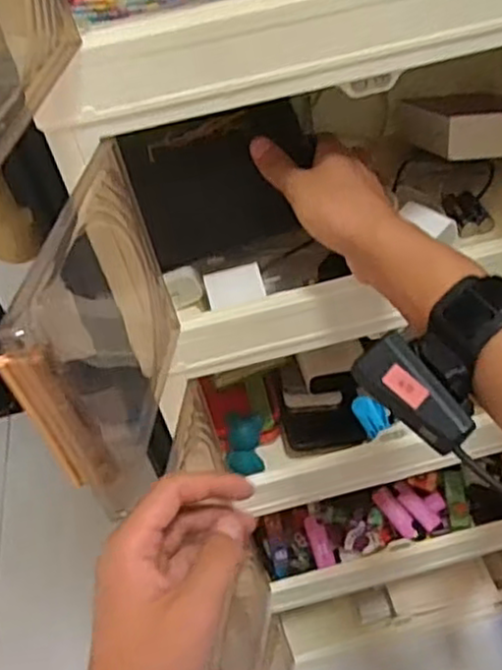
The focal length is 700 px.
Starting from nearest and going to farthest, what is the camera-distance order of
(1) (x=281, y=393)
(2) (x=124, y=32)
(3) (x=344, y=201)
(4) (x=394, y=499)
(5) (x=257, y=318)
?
(2) (x=124, y=32)
(3) (x=344, y=201)
(5) (x=257, y=318)
(1) (x=281, y=393)
(4) (x=394, y=499)

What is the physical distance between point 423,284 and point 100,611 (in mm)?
235

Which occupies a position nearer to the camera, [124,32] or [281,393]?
[124,32]

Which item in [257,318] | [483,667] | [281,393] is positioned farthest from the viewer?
[483,667]

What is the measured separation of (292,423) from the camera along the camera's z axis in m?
0.690

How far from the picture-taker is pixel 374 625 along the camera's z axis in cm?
92.7

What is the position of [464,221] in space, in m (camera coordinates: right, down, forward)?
(0.174, -0.092, 0.557)

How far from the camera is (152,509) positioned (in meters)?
0.362

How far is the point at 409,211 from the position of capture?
1.778ft

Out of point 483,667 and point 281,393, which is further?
point 483,667

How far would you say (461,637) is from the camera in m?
0.895

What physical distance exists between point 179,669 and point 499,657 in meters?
0.700

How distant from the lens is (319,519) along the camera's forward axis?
79.4cm

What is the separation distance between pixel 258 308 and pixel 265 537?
39.4cm

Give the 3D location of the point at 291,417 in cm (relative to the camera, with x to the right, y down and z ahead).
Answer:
(4.0, 8.1, 68.8)

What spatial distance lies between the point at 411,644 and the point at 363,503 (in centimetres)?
23.0

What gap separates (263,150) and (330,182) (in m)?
0.065

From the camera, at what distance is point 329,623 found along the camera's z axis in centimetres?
93.8

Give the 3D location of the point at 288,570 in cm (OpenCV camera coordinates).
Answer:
(4.1, 25.7, 77.0)

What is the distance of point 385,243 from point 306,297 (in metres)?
0.119

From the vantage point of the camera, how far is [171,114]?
387 mm

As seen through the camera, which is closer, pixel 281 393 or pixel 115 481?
pixel 115 481

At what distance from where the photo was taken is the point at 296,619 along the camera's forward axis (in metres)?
0.942
